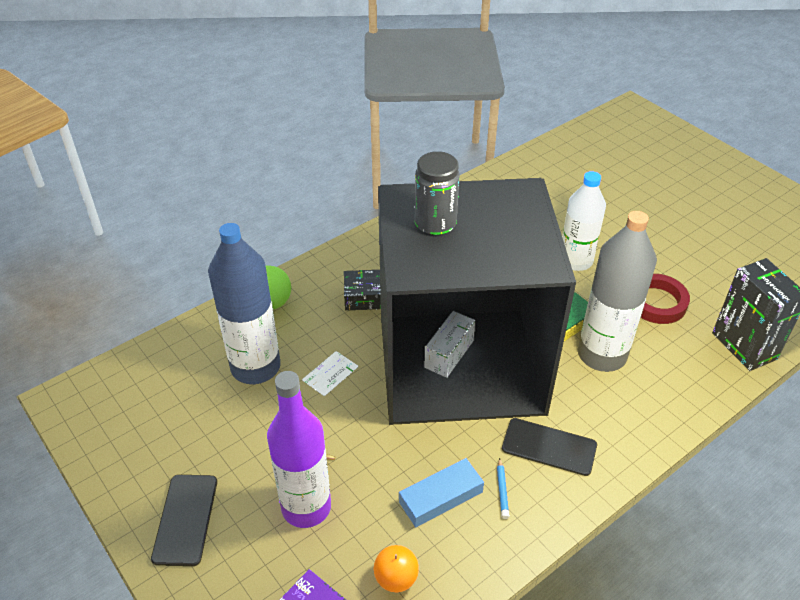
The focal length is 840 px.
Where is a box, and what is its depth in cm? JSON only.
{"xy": [758, 314], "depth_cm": 138.5}
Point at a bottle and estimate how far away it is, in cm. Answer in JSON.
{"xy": [617, 296], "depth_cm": 132.1}
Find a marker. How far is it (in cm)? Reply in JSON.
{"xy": [502, 490], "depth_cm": 127.3}
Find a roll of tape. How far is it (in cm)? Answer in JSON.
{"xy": [675, 292], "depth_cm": 156.8}
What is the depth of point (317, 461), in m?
1.141
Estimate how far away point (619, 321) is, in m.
1.359
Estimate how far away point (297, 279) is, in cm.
161.1
